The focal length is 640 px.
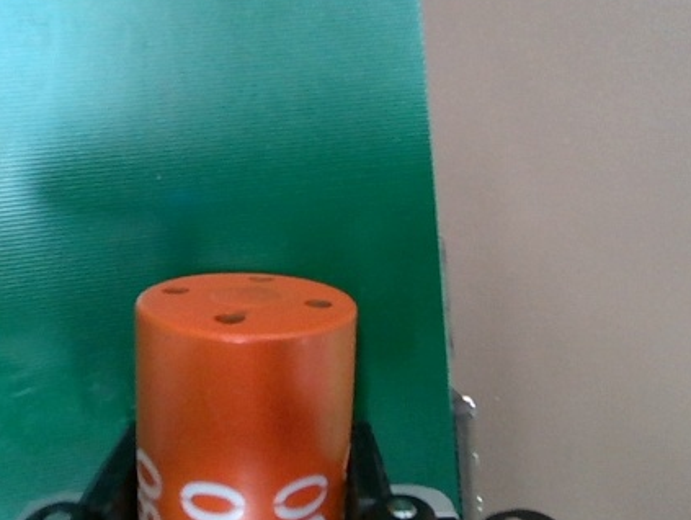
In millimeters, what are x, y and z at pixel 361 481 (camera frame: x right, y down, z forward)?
(3, 45, 133)

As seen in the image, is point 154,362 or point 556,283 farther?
point 556,283

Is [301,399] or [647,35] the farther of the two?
[647,35]

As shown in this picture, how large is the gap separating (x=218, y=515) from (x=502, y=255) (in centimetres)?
16.5

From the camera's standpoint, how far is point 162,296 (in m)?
0.127

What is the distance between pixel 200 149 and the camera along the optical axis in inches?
5.79

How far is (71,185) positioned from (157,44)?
0.039 metres

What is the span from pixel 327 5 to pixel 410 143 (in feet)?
0.128

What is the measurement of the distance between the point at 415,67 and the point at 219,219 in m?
0.061

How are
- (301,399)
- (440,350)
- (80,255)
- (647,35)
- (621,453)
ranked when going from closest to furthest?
(301,399)
(80,255)
(440,350)
(647,35)
(621,453)

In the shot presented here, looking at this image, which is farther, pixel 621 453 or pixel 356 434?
pixel 621 453

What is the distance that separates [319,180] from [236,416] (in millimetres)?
66

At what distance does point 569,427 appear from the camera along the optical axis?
26.7 cm

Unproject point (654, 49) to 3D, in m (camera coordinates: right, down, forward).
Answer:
(0.120, -0.082, 0.252)

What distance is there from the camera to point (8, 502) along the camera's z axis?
5.90 inches

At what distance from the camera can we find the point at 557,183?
25.1 cm

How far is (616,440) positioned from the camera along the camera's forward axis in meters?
0.273

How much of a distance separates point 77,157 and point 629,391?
0.232 m

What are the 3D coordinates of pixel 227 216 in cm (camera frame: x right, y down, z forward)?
(-2.9, -1.1, 15.2)

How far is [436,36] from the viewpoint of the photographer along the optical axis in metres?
0.231

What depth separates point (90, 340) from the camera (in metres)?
0.149

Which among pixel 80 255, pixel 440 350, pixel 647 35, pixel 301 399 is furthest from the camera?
pixel 647 35

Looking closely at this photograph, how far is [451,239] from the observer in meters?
0.243
